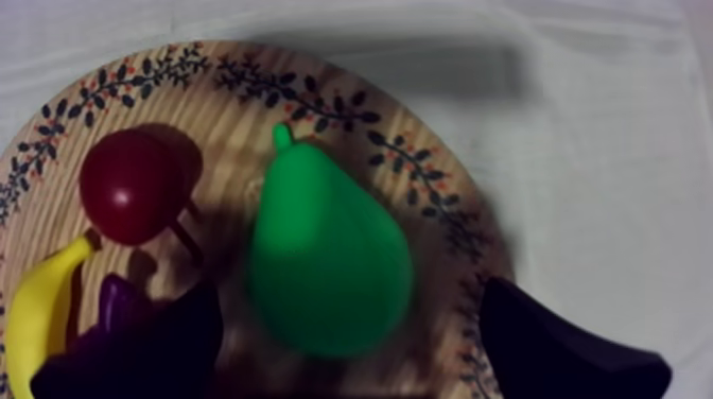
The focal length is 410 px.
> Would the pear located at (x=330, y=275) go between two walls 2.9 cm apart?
no
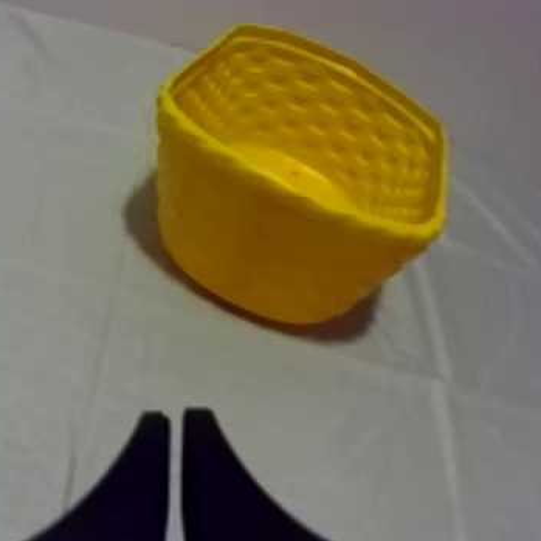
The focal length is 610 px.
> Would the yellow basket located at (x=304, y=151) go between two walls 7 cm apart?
no
